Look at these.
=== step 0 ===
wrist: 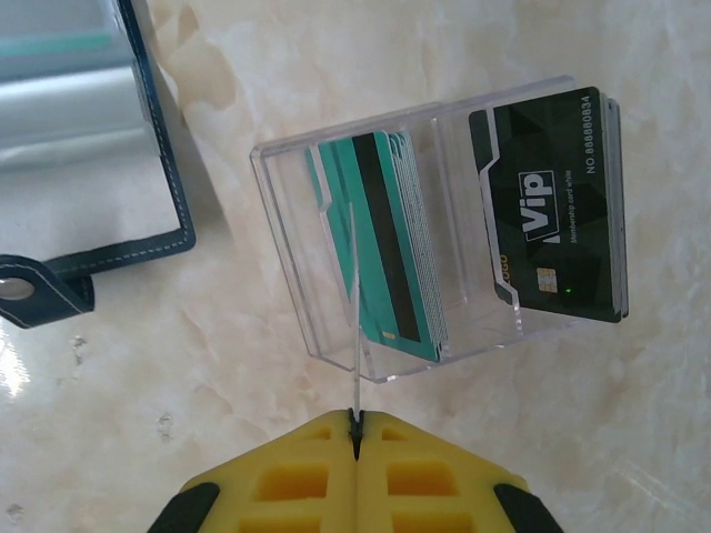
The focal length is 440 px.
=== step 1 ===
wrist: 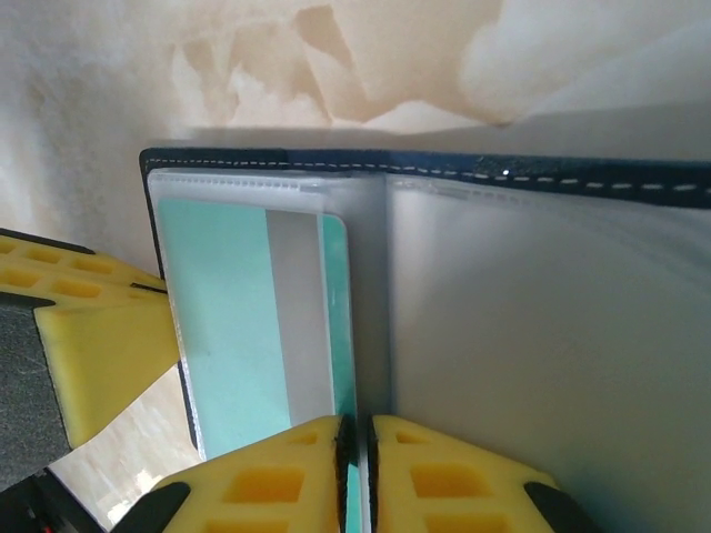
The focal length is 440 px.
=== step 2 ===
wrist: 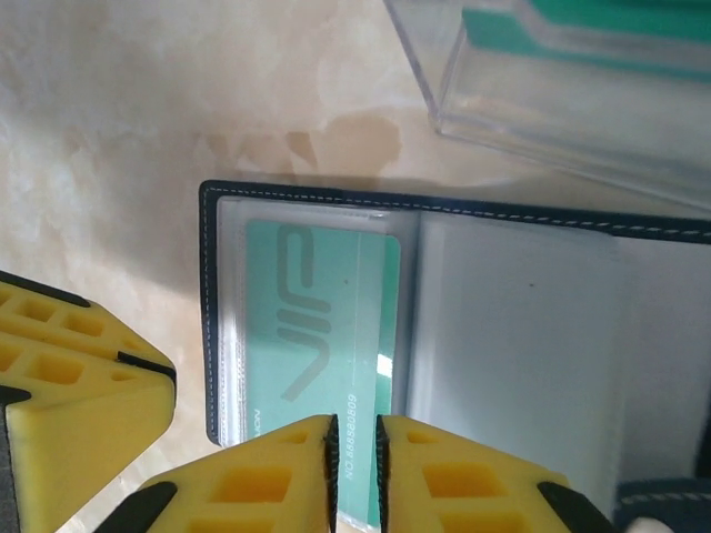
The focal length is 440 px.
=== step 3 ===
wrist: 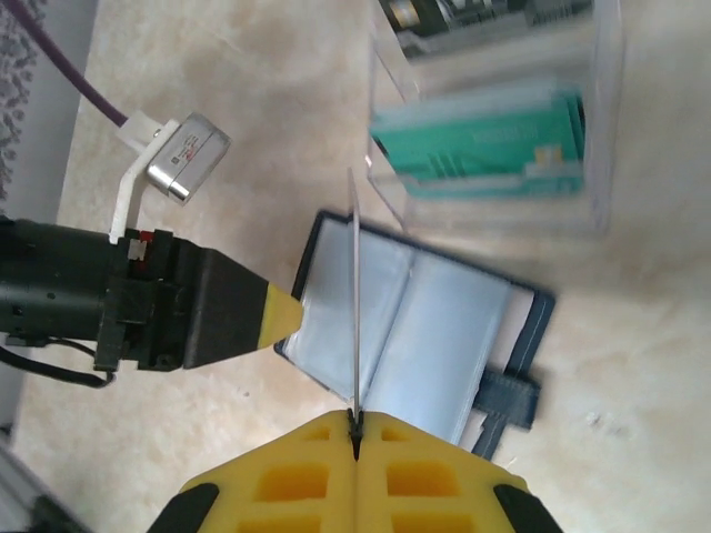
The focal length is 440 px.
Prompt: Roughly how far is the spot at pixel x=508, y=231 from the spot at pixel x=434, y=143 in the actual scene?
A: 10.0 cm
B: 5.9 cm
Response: B

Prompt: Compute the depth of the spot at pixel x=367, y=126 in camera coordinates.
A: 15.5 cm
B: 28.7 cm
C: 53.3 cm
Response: B

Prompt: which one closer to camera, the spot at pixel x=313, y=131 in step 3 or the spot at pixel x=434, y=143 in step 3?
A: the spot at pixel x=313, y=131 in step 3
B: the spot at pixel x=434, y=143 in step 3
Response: B

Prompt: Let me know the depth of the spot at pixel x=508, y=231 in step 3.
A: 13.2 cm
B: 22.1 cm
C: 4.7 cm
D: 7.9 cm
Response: B

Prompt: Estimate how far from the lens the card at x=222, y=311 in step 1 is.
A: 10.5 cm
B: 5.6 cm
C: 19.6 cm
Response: A

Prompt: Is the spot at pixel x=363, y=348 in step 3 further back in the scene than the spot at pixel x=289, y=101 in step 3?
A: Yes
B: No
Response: B

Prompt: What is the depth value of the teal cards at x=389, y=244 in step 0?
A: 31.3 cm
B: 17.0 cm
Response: B

